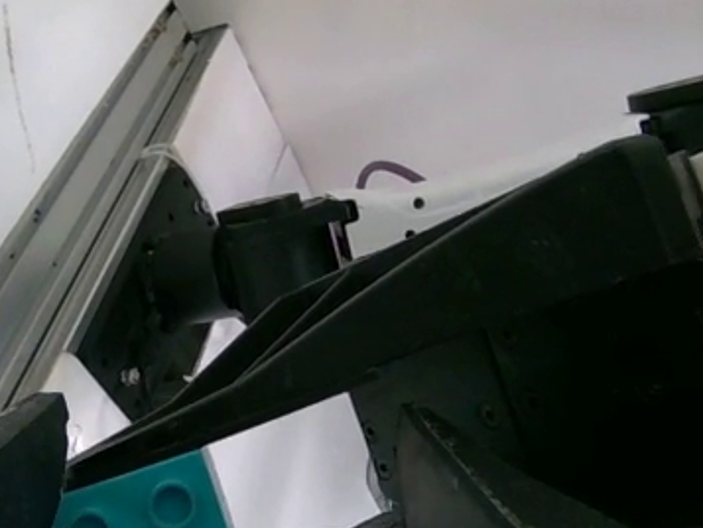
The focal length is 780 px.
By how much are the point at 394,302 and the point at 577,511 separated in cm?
5.6

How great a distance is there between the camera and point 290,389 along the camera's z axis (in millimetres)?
142

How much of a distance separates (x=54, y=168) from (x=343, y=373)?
38.6 cm

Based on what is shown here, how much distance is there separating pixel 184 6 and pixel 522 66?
12.18 inches

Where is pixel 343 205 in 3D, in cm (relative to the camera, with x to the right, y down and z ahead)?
(-0.6, -3.3, 45.7)

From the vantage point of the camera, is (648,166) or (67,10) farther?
(67,10)

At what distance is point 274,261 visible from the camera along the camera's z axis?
18.07 inches

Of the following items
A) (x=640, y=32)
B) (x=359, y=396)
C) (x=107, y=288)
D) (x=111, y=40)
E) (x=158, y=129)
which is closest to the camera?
(x=359, y=396)

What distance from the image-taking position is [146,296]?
0.509 m

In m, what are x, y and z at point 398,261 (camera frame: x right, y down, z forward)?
(0.010, 0.000, 0.168)

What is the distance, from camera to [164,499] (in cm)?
13.7

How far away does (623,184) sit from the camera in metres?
0.124

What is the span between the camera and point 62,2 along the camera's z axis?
500 mm

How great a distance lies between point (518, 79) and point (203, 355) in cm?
37.8

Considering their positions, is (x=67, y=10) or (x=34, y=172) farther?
(x=67, y=10)

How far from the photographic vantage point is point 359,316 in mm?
141

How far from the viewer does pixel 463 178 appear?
48.8 cm

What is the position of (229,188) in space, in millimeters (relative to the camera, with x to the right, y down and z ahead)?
(-107, -65, 671)

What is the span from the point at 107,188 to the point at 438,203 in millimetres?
232

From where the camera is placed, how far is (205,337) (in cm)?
57.1

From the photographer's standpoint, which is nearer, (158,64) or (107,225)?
(107,225)

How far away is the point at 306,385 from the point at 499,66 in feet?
2.054

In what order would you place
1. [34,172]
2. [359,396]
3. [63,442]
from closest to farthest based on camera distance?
[63,442]
[359,396]
[34,172]
